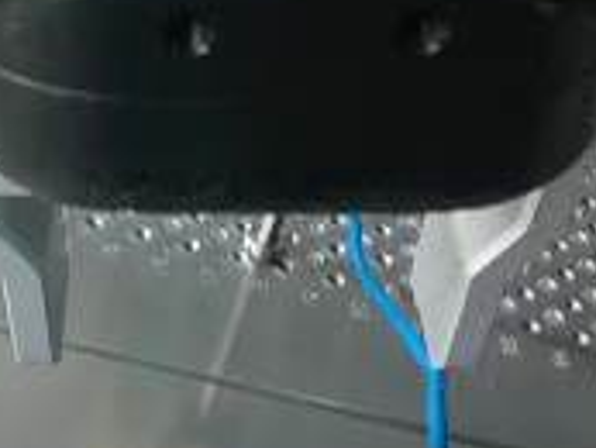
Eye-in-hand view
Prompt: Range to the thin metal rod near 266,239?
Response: Somewhere near 42.2 cm.

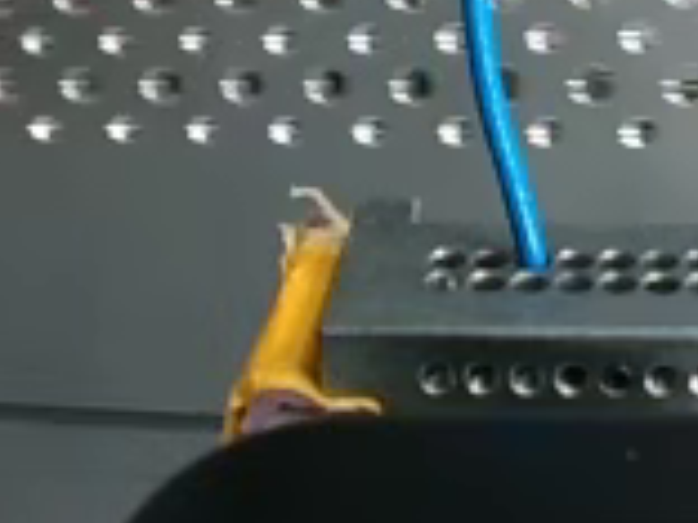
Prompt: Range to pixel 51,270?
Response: Somewhere near 34.1 cm.

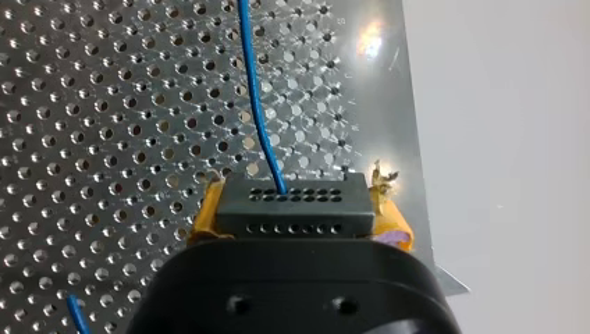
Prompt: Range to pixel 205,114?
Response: Somewhere near 31.5 cm.

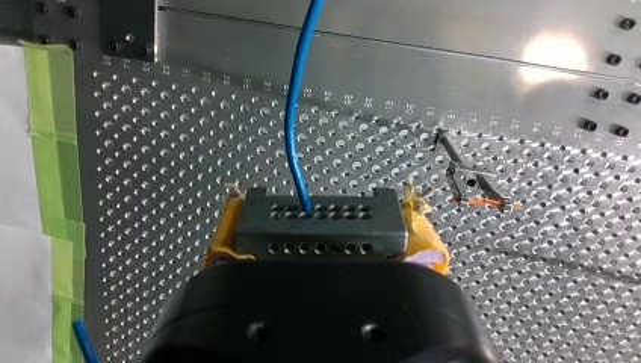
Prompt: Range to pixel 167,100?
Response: Somewhere near 45.5 cm.

